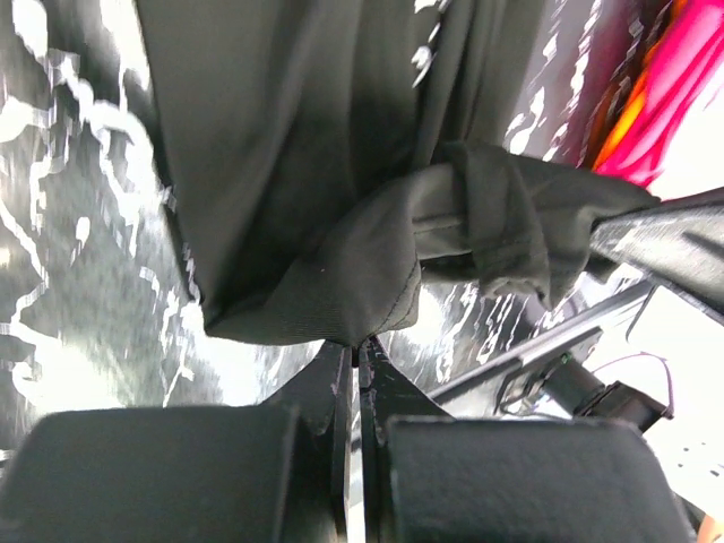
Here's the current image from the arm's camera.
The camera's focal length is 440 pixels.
<question>Quick one: the spot at [301, 183] nearer the lens than the spot at [317, 335]? Answer yes or no.</question>
<answer>no</answer>
<question>The spot at [369, 284] closer than 3.8 inches to the lens? Answer yes or no.</question>
<answer>no</answer>
<question>Depth of the spot at [565, 91] minus depth of the spot at [273, 224]?</question>
<answer>Around 3.3 inches, I think.</answer>
<question>distance camera the spot at [552, 171]</question>
<answer>7.5 inches.</answer>
<question>Is the spot at [85, 173] less than 20 inches away from where the picture was taken? Answer yes or no.</question>
<answer>yes</answer>
<question>Distance, the spot at [273, 224] to the spot at [552, 171]?</question>
<answer>About 5.2 inches, straight-line.</answer>
